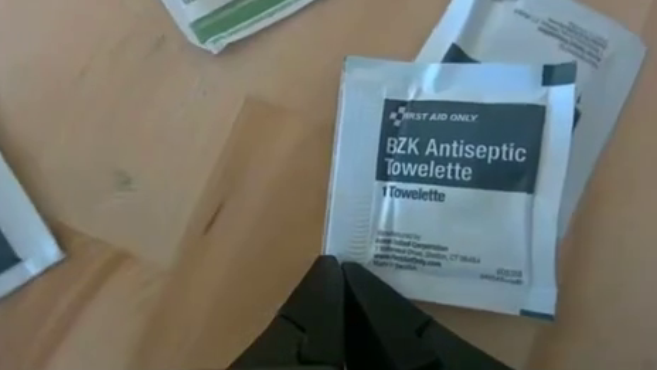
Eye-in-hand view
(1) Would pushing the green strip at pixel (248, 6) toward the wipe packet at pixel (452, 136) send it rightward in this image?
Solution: yes
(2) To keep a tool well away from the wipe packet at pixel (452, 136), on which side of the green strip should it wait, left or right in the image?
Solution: left
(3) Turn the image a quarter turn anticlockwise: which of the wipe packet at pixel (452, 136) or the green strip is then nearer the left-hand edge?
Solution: the green strip
